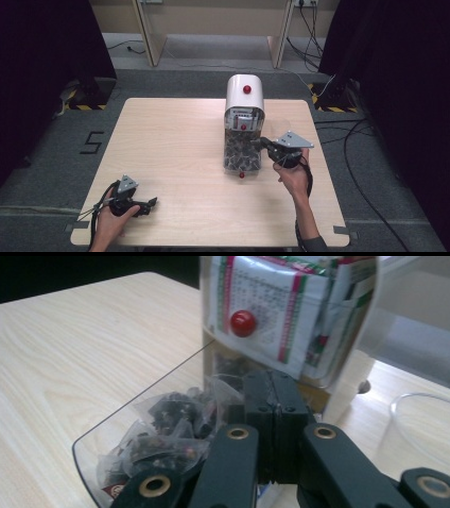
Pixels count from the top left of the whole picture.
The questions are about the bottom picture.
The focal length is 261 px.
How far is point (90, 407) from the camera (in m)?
0.282
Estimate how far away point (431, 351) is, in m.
1.727
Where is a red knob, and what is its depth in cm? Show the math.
Pixel: (243, 322)
Endpoints: (233, 313), (252, 332)
Apparent span = √((252 - 233)² + (332 - 313)²) = 27 px
Physical span ≈ 1.7 cm
Distance from the camera = focal length × physical span / apparent span = 261 × 1.7 / 27 = 16.4 cm
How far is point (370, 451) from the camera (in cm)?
26.7
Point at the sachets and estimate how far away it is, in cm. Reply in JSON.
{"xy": [167, 429], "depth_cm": 20.4}
